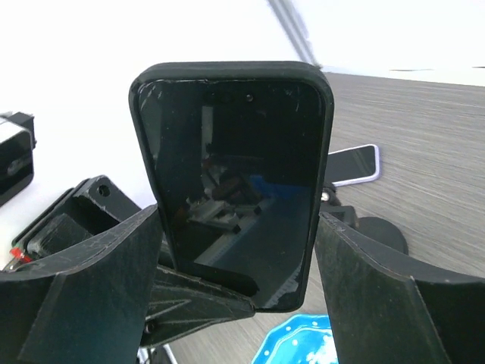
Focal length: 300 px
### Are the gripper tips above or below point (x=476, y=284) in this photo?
In the photo, the gripper tips are above point (x=476, y=284).

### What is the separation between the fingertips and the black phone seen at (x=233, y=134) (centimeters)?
5.5 cm from the fingertips.

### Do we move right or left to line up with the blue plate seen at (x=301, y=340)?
I'd say right.

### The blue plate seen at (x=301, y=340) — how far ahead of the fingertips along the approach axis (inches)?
The blue plate seen at (x=301, y=340) is 0.6 in ahead.

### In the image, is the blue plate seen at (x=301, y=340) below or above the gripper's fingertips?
The blue plate seen at (x=301, y=340) appears below the gripper's fingertips in the image.

